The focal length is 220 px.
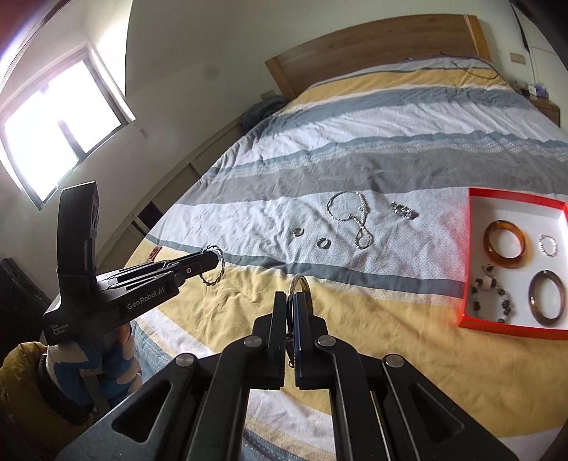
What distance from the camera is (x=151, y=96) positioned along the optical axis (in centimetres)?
111.7

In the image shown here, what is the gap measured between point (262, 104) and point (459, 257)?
81.65 inches

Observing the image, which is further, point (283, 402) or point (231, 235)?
point (231, 235)

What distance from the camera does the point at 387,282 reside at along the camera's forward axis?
26.5 cm

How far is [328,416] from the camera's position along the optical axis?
0.179 metres

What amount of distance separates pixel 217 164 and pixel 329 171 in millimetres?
698

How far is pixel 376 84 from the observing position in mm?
956

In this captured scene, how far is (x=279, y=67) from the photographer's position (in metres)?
1.453

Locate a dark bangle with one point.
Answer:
(547, 303)

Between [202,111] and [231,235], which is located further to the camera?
[202,111]

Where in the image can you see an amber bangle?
[506,244]

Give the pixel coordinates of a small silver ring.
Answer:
[547,245]

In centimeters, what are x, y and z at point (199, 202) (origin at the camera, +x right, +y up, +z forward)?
(-34.1, 15.1, 77.7)

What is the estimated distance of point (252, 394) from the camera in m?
0.226

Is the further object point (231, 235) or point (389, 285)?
point (231, 235)

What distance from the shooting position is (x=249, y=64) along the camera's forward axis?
1.524 meters

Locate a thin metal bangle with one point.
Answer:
(304, 285)

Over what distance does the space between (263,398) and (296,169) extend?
561 mm

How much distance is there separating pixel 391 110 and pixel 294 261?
0.700 metres

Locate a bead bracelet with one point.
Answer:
(492, 296)

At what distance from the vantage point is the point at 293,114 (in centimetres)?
122.3

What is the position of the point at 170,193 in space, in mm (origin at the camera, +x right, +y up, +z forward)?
(-882, 364, 1437)
